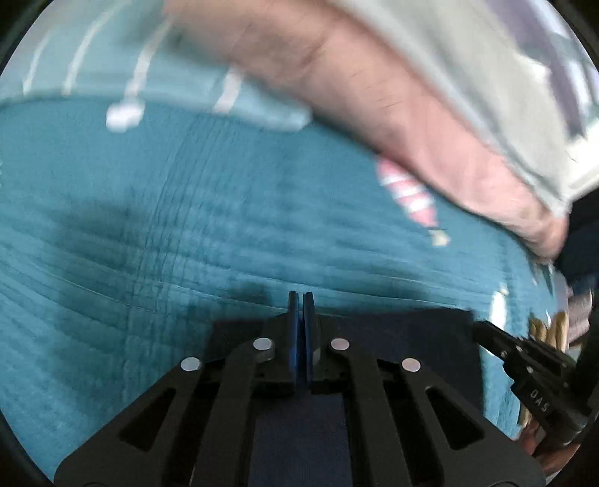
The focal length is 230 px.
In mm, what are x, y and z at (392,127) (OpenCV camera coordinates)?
(89, -112, 190)

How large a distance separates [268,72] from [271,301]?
183 mm

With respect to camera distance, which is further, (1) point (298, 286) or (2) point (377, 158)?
(2) point (377, 158)

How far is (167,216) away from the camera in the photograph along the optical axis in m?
0.14

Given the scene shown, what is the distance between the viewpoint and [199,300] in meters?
0.13

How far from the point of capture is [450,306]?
22.6 centimetres

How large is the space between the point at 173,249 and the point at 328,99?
17.3cm

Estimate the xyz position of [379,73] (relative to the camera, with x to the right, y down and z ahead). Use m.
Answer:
(0.067, -0.145, 0.149)

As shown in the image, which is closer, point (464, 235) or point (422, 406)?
point (422, 406)

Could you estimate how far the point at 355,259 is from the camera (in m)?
0.19

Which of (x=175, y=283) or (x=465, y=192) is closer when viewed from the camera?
(x=175, y=283)

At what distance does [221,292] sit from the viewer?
139mm

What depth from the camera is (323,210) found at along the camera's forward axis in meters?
0.19

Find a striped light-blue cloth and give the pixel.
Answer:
(112, 67)

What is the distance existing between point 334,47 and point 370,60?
0.03 meters

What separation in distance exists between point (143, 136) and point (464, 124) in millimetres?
320

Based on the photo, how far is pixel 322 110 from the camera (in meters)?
0.19

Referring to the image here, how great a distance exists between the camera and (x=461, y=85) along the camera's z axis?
0.485ft
